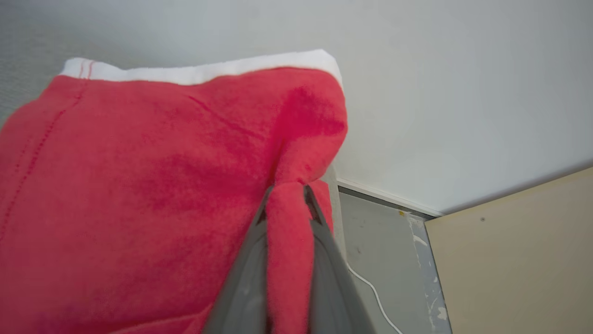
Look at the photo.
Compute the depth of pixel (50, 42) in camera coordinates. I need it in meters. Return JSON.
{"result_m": 0.210}
